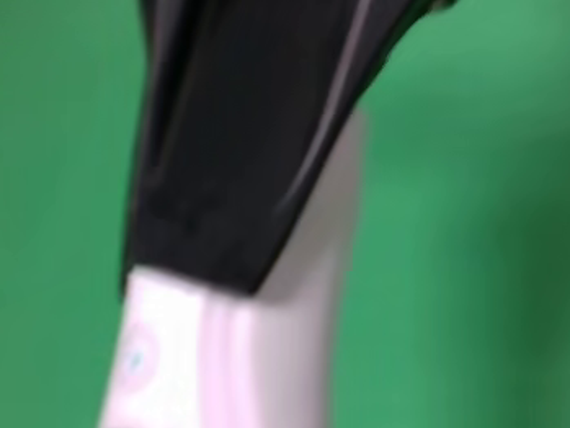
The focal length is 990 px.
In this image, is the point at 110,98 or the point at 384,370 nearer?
the point at 384,370

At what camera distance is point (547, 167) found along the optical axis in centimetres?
39.6

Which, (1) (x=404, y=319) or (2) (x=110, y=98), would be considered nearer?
(1) (x=404, y=319)

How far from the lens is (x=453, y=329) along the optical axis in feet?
1.182

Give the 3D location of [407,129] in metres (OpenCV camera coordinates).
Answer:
(0.053, -0.036, 0.429)

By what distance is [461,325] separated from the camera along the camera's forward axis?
0.360 m

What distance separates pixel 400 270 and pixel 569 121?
0.097 m

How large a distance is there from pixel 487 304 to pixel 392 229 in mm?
53

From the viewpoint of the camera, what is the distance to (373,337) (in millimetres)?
367

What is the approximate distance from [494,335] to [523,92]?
0.401 ft

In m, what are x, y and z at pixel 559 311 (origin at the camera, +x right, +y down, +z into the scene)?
(0.098, 0.035, 0.355)

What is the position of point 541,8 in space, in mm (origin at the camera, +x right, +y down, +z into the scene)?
(117, -93, 455)

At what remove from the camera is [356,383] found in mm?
357

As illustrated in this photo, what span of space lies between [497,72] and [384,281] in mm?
117

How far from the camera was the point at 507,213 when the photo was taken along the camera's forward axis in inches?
15.21

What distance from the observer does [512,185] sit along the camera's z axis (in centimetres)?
39.4

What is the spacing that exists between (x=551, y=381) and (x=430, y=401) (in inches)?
1.64

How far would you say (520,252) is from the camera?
37.4 centimetres

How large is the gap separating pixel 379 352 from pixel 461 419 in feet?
0.133

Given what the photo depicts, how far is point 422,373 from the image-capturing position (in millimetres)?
352
